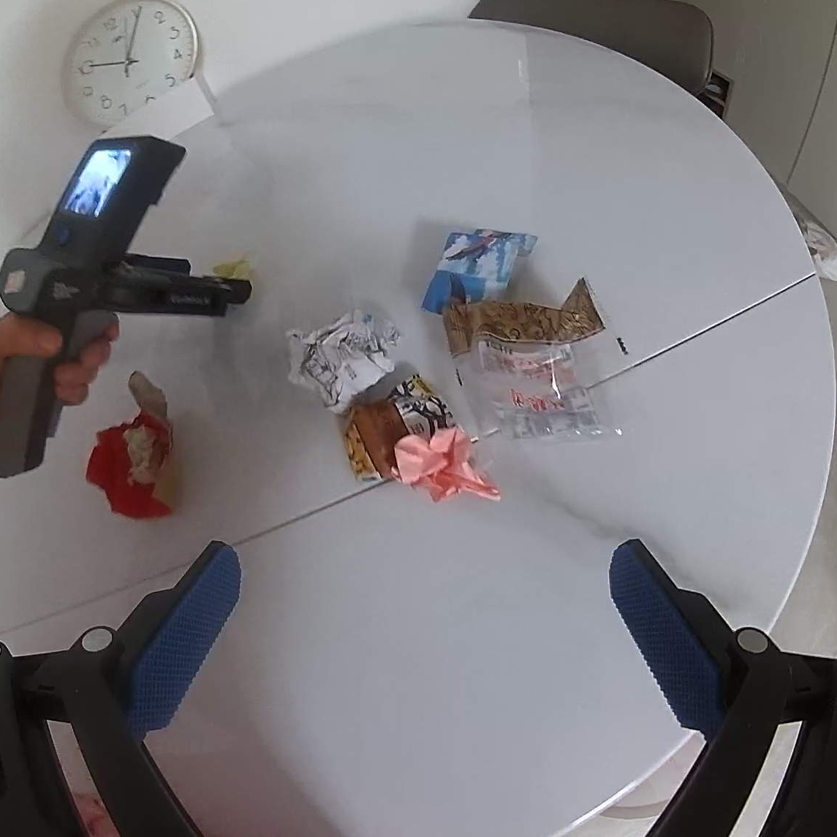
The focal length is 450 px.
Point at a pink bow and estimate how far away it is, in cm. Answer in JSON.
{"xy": [444, 465], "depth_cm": 23.4}
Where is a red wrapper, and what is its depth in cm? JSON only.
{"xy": [133, 465], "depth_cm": 26.7}
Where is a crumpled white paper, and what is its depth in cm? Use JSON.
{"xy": [345, 359], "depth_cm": 23.8}
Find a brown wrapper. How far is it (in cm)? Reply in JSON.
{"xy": [389, 428], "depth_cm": 24.9}
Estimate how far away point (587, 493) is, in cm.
23.5
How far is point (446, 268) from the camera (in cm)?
27.6
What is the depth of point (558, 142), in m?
0.364
